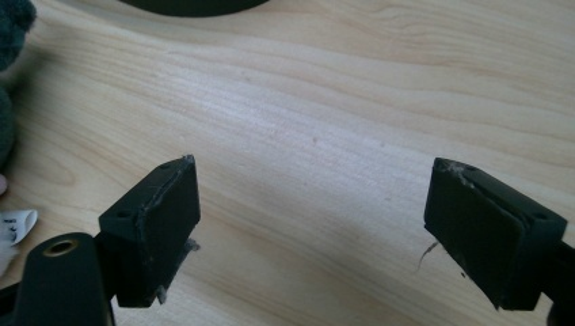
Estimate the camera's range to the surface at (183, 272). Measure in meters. 0.120 m
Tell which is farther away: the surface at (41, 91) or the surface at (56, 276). the surface at (41, 91)
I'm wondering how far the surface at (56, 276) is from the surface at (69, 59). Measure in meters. 0.136 m
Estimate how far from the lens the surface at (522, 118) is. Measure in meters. 0.154 m
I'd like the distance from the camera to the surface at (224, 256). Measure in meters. 0.123 m
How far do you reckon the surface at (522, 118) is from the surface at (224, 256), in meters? 0.165 m
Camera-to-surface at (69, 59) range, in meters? 0.147 m
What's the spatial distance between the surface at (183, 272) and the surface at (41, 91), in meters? 0.111 m
